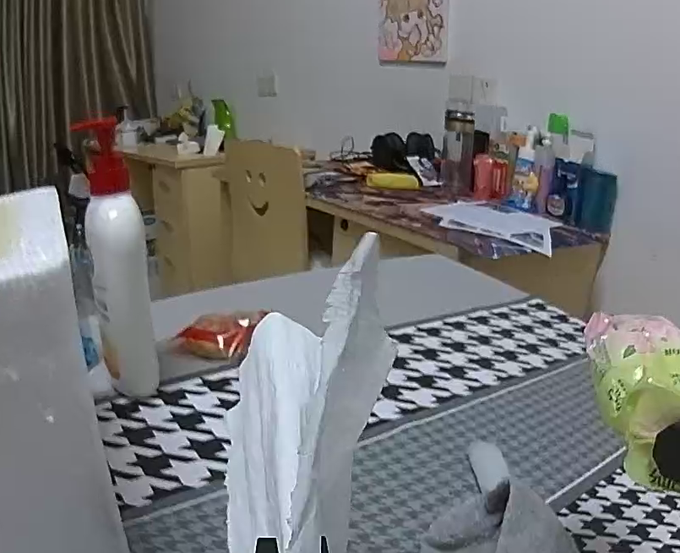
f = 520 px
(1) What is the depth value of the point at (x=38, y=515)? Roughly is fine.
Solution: 6 in
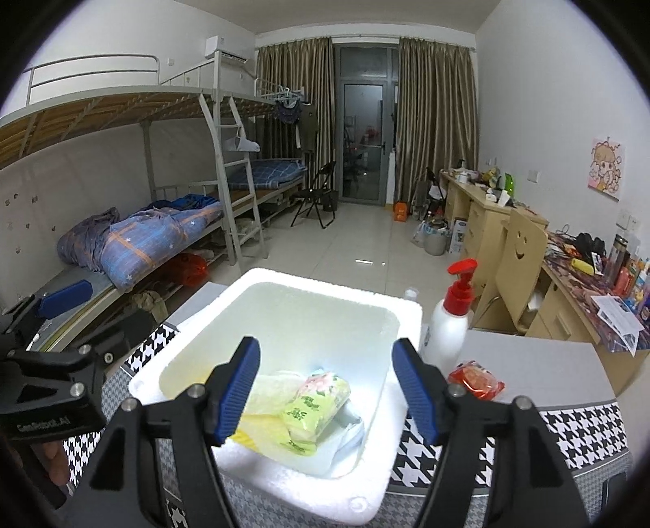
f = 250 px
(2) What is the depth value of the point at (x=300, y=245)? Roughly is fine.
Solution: 96 in
